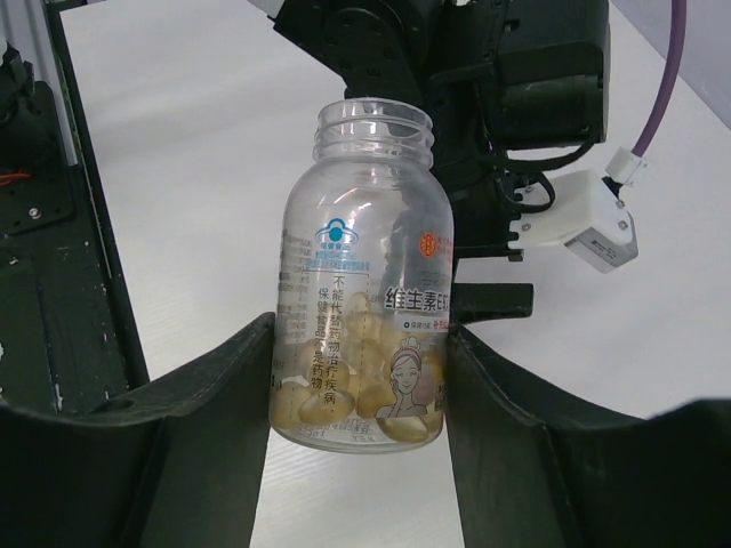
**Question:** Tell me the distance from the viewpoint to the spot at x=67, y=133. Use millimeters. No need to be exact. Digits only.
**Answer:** 506

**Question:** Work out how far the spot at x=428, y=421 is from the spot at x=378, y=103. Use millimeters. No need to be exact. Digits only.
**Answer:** 85

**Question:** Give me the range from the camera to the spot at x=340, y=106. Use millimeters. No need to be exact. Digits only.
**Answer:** 123

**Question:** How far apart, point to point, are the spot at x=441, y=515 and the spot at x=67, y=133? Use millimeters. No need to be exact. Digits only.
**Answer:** 558

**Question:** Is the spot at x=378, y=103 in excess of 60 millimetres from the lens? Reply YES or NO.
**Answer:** YES

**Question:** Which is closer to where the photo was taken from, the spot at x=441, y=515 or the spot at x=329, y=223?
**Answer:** spot at x=329, y=223

